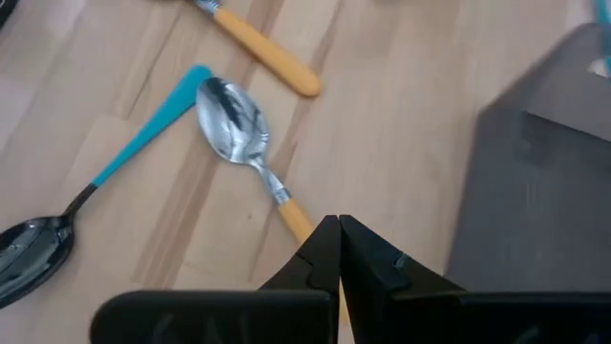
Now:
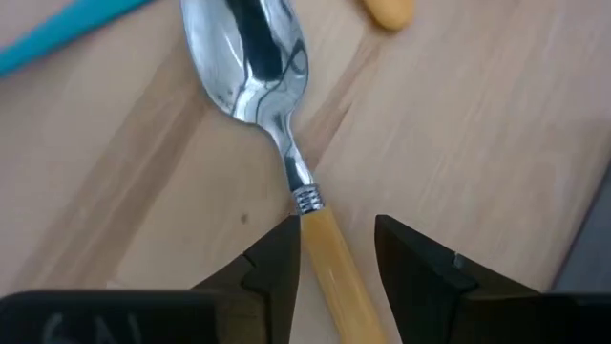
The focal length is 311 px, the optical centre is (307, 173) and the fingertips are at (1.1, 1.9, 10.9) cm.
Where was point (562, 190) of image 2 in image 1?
[446, 168]
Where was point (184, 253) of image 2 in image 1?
[220, 242]
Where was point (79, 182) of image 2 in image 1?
[158, 213]
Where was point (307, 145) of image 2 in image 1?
[277, 169]
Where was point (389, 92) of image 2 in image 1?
[319, 130]
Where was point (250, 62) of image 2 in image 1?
[233, 130]
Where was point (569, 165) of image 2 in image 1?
[446, 151]
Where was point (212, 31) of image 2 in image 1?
[212, 118]
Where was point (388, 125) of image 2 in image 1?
[322, 149]
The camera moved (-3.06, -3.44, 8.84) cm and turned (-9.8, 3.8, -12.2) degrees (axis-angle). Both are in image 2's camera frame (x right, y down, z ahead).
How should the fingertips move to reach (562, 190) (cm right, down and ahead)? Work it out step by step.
Match in image 1: (446, 168)
Lens distortion: small
With the camera's turn undone = (446, 168) rotated by (9.8, -3.8, 12.2) degrees = (427, 142)
Disparity in x = 427 - 562 = -135 px
Pixels from centre = 427 - 307 = 120 px
Depth = (focal length * move right - pixels from centre * move ahead) / disparity = (311 * (-3.06) - 120 * 8.84) / (-135) = (-951.66 - 1060.8) / (-135) = -2012.46 / (-135) = 14.9 cm
Right of the camera ~ 12.4 cm
Down from the camera ~ 0.8 cm
From the fingertips = (right, down, depth) - fingertips = (12.4, 0.8, 14.9) - (1.1, 1.9, 10.9) = (11.3, -1.1, 4.0) cm
If I closed now, would that point be between the fingertips? no
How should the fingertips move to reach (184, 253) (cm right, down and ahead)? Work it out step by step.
Match in image 1: (220, 242)
Lens distortion: small
With the camera's turn undone = (220, 242) rotated by (9.8, -3.8, 12.2) degrees = (192, 167)
Disparity in y = 167 - 253 = -86 px
Pixels from centre = 167 - 173 = -6 px
Depth = (focal length * move down - pixels from centre * move ahead) / disparity = (311 * (-3.44) - (-6) * 8.84) / (-86) = (-1069.84 - (-53.04)) / (-86) = -1016.8 / (-86) = 11.8 cm
Right of the camera = (x - centre x) * depth / focal length = (184 - 307) * 11.8 / 311 = -4.7 cm
Down from the camera = (y - centre y) * depth / focal length = (253 - 173) * 11.8 / 311 = 3.0 cm
From the fingertips = (right, down, depth) - fingertips = (-4.7, 3.0, 11.8) - (1.1, 1.9, 10.9) = (-5.8, 1.1, 0.9) cm
If I closed now, would that point be between the fingertips? no
